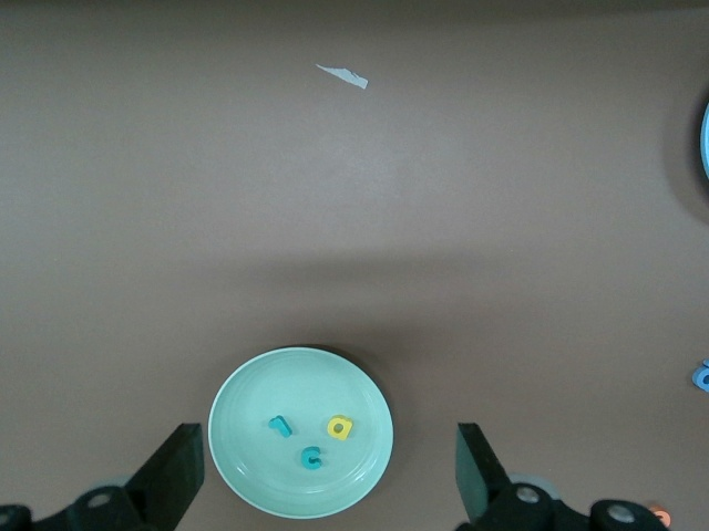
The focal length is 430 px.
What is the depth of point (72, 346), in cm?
47.1
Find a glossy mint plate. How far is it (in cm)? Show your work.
Position in the image: (274, 408)
Edges: (208, 433), (392, 433)
Span in pixels = 392 - 208 = 184 px
Real span ≈ 19.8 cm
Depth = focal length * real span / span in pixels = 430 * 19.8 / 184 = 46.3 cm
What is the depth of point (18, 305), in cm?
46.4
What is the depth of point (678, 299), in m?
0.462
